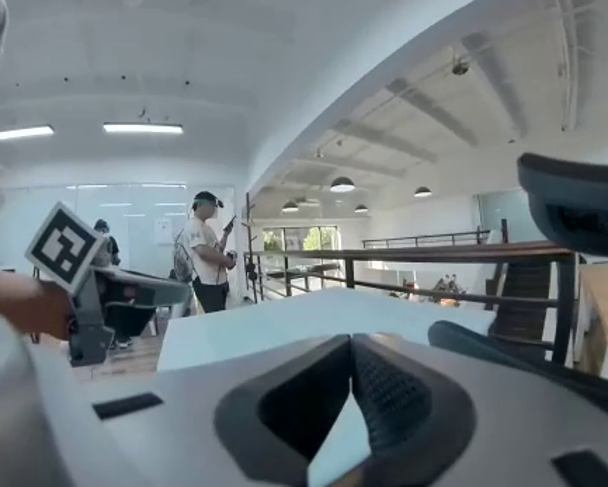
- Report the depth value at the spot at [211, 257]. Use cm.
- 172.6 centimetres
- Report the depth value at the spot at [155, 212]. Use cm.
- 359.1 centimetres
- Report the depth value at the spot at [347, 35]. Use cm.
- 122.2 centimetres
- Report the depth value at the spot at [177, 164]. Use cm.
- 370.1 centimetres
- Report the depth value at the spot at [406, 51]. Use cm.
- 83.5 centimetres
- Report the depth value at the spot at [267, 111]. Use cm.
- 290.2 centimetres
